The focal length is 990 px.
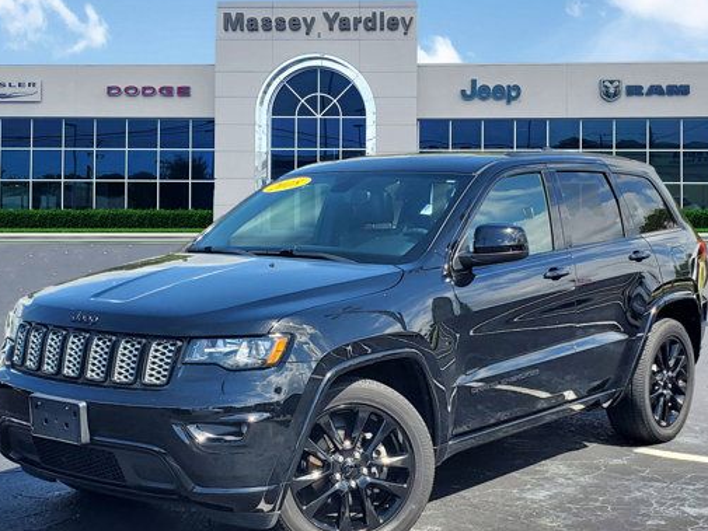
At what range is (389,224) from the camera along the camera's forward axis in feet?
16.5

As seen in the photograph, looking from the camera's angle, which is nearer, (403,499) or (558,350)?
(403,499)

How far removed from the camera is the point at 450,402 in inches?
180

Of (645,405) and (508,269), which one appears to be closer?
(508,269)

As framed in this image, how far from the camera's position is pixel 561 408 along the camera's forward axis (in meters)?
5.43

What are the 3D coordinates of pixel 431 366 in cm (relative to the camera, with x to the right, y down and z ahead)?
(35, 45, 446)

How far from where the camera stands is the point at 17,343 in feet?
14.5

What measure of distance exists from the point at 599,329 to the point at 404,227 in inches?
59.1

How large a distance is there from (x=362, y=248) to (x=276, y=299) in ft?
3.11

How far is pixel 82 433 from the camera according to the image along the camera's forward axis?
395 cm

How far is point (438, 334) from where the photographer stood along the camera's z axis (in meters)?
4.51

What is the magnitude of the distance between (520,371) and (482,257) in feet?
2.32

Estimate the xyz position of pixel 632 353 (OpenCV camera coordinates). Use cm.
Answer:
(172, 54, 610)

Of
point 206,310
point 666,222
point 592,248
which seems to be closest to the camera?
point 206,310

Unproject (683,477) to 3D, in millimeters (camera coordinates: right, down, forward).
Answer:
(1901, 1221, 5708)

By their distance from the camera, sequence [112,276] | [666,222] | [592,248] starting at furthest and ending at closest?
1. [666,222]
2. [592,248]
3. [112,276]

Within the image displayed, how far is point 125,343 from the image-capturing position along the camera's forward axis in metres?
3.96

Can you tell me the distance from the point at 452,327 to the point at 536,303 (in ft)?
2.50

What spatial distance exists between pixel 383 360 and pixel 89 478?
132 cm

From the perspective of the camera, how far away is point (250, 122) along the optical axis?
4165 cm

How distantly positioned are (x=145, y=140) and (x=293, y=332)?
4103cm

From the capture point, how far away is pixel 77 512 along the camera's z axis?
4.92m

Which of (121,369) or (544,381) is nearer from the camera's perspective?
(121,369)
